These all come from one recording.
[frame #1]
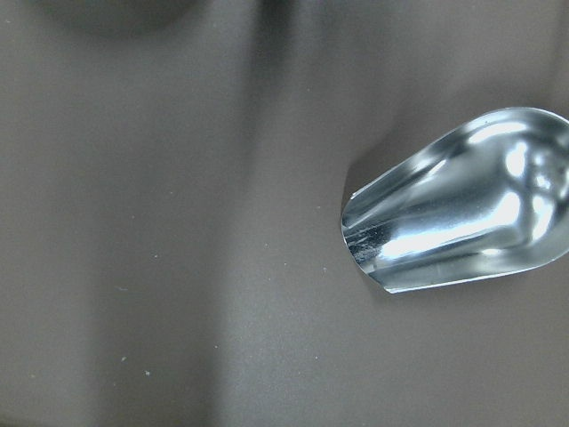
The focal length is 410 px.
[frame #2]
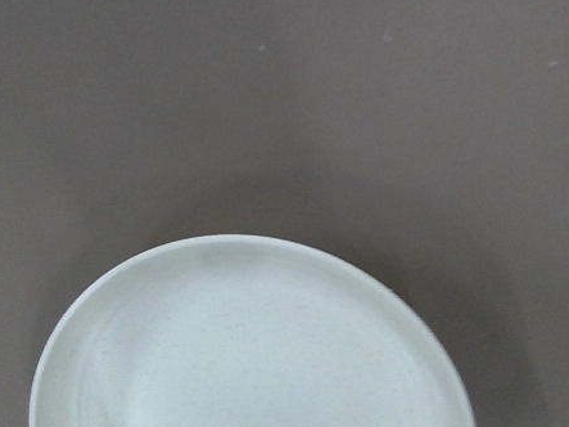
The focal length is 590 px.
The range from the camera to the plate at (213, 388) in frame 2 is 0.29 metres.
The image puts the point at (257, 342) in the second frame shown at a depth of 0.28 metres.
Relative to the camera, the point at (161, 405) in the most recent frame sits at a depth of 0.29 metres.
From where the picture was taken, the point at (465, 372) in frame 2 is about 0.27 metres away.
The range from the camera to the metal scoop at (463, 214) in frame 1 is 0.26 metres.
